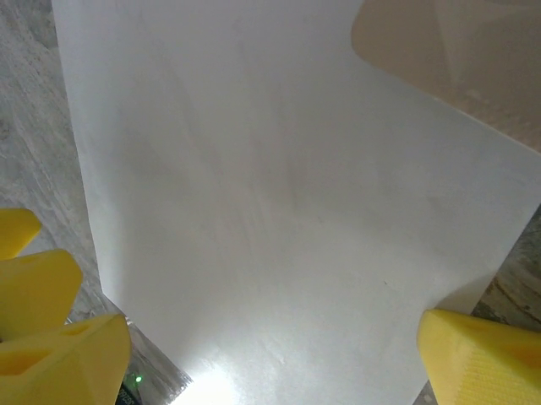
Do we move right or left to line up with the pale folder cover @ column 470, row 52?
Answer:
right
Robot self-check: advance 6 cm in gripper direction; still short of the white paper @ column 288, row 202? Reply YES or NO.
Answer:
NO.
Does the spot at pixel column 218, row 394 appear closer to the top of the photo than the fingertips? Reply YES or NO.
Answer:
NO.
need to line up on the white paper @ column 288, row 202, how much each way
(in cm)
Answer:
right: 0.5, then up: 2.6
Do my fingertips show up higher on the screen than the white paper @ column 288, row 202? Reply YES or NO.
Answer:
NO.
